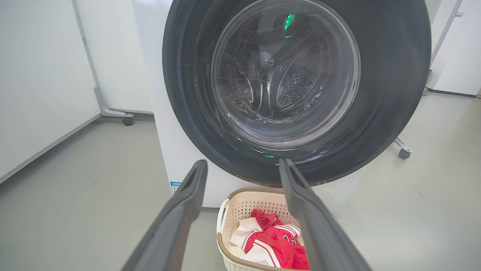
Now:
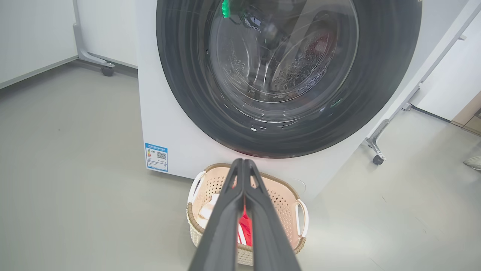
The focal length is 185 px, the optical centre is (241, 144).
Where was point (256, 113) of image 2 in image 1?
[266, 135]
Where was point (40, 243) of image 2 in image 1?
out of view
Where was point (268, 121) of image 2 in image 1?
[278, 140]
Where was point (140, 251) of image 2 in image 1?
out of view
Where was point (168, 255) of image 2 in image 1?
out of view
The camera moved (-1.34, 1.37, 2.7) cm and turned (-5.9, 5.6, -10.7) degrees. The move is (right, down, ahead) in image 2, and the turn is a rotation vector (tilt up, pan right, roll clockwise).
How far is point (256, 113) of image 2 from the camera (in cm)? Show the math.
Same point in image 1: (266, 135)
Lens distortion: small
Without the rotation = (266, 135) rotated by (5.9, -5.6, 10.7) degrees = (251, 119)
Parallax in y = 119 - 113 = 6 px, too small to triangulate
Estimated depth ≈ 47.0 cm
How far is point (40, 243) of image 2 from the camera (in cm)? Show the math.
Same point in image 1: out of view, so can't triangulate
Estimated depth ≈ 33.2 cm
